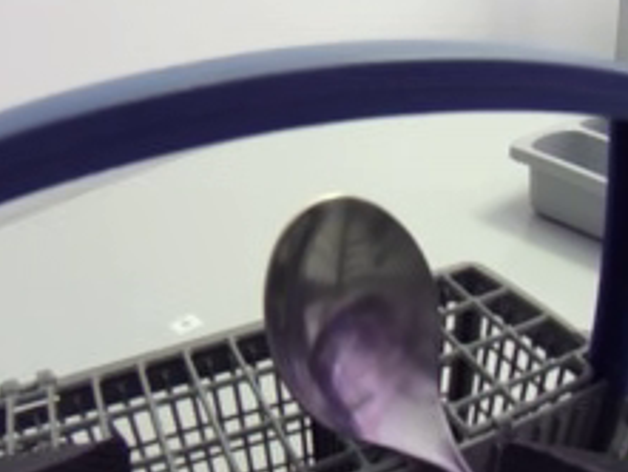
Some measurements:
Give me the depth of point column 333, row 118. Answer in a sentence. From where the picture was taken, point column 333, row 118 is about 9.2 cm away.
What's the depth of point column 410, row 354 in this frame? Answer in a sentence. The image puts point column 410, row 354 at a depth of 13.6 cm.
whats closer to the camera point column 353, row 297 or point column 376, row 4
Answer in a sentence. Comparing how far point column 353, row 297 and point column 376, row 4 are from the camera, the nearer is point column 353, row 297.
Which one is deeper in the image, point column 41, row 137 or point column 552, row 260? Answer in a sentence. Given point column 552, row 260 and point column 41, row 137, the farther one from the lens is point column 552, row 260.
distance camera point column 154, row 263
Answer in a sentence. In camera coordinates, point column 154, row 263 has a depth of 47.8 cm.
